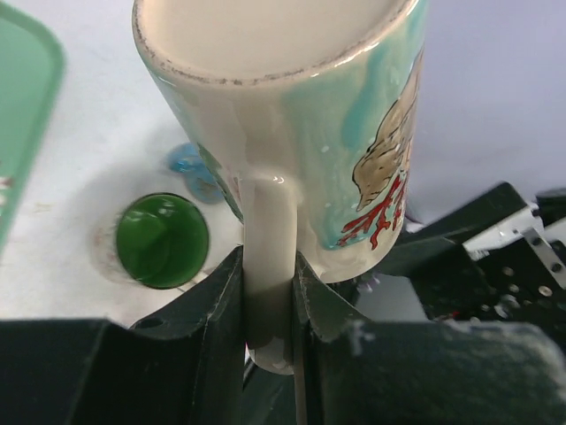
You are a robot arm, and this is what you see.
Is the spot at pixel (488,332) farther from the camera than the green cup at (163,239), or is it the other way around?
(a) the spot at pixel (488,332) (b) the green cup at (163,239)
b
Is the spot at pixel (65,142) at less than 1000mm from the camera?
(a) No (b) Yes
b
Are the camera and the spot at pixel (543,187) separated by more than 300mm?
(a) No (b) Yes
b
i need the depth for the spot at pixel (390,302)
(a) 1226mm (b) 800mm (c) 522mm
b
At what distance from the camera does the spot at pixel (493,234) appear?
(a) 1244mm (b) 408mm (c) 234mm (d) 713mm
c
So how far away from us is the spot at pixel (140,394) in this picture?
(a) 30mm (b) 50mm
a
